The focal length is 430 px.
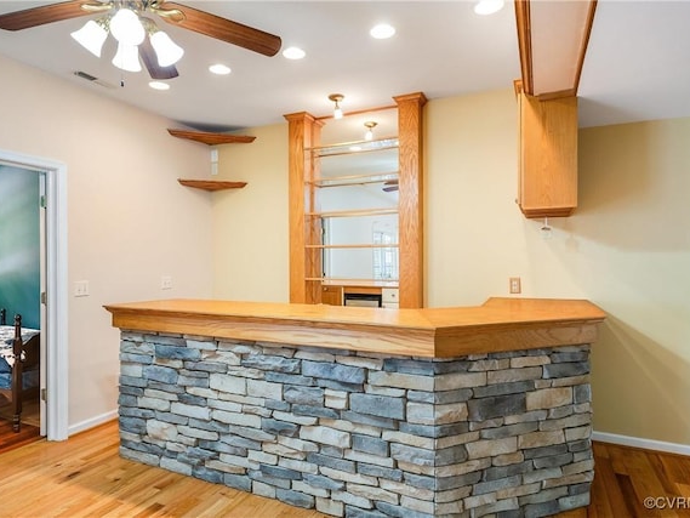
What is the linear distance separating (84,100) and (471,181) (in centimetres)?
304

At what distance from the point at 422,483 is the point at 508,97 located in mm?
2728

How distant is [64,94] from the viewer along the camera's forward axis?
3.09 metres

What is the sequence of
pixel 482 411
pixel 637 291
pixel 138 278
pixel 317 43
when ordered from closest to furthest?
pixel 482 411
pixel 317 43
pixel 637 291
pixel 138 278

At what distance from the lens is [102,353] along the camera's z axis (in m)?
3.38

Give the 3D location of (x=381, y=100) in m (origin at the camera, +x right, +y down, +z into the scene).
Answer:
(0.29, -1.29, 3.51)

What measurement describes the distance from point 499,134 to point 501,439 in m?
2.23

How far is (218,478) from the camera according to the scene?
7.94 feet

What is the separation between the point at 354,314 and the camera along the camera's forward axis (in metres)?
2.14

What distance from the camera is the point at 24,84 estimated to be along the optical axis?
2.83 m

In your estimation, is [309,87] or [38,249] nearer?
[309,87]

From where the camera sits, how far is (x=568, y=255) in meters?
3.14

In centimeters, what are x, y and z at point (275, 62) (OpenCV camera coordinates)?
(-46, -130, 283)

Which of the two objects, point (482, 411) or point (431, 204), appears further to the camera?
point (431, 204)

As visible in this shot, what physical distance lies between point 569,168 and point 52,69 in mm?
3488

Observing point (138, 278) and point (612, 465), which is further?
point (138, 278)

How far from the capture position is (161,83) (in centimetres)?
315

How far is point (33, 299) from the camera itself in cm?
428

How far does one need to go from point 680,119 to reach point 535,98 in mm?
1134

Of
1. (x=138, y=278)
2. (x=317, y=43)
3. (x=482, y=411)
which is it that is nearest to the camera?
(x=482, y=411)

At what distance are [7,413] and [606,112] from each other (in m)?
5.07

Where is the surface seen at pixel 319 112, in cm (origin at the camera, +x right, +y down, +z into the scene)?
(-23, -130, 378)

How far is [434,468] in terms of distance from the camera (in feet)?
6.27
